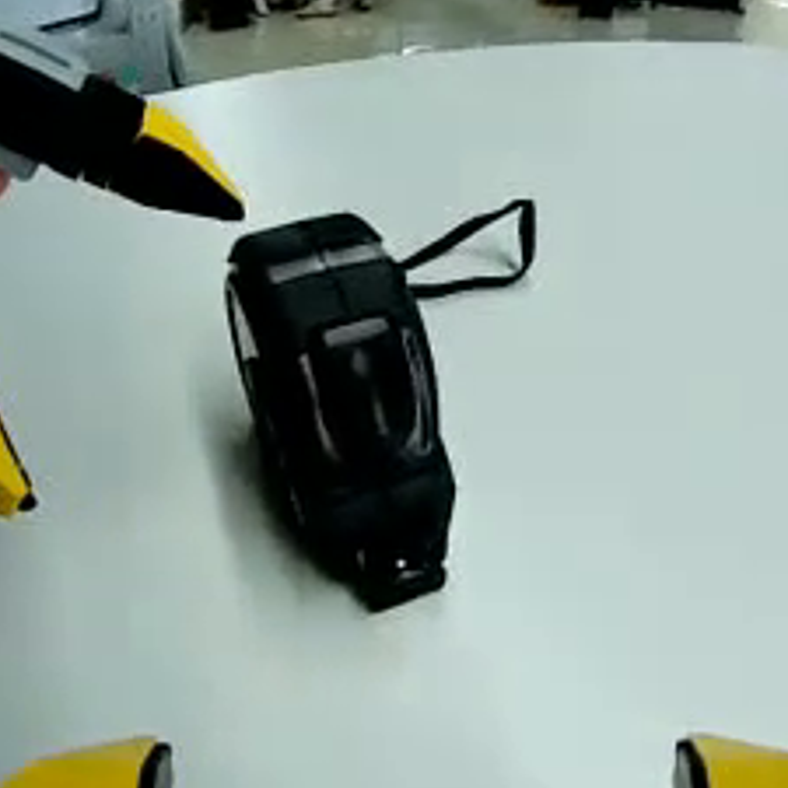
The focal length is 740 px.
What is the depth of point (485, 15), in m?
3.68
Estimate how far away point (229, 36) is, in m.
3.49
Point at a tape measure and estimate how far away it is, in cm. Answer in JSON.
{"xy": [344, 397], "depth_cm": 18.5}
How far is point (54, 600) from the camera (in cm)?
20.4
